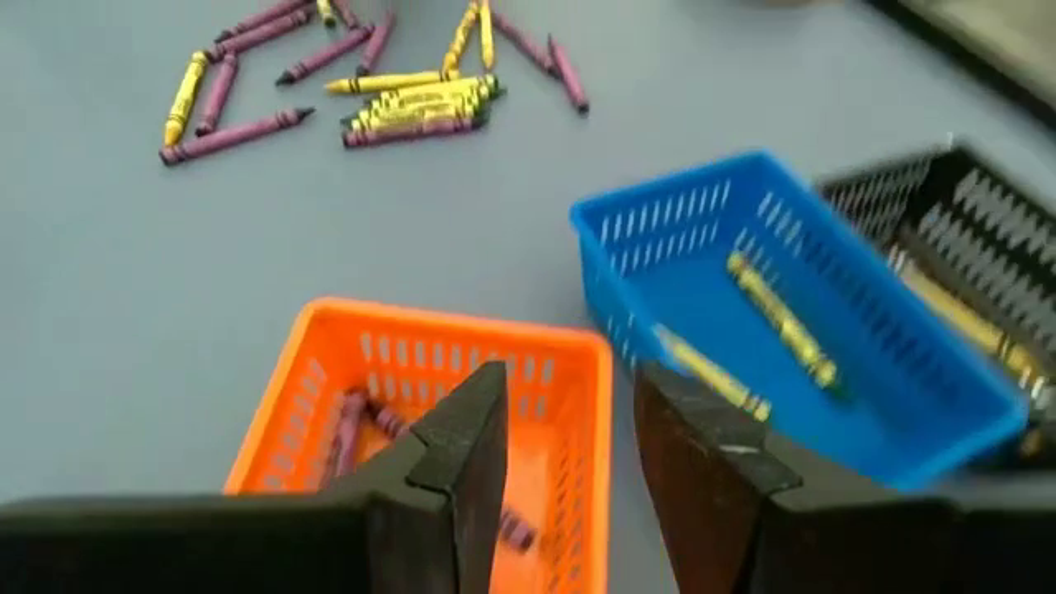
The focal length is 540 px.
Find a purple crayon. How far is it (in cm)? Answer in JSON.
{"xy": [236, 134], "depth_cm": 31.8}
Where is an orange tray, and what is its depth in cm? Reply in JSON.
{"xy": [405, 352], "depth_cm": 20.4}
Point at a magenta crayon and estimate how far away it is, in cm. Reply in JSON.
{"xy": [383, 32], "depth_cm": 38.7}
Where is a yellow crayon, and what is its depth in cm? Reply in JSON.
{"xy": [195, 68], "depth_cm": 34.8}
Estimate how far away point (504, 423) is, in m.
0.086
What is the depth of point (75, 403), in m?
0.228
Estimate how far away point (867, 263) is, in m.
0.226
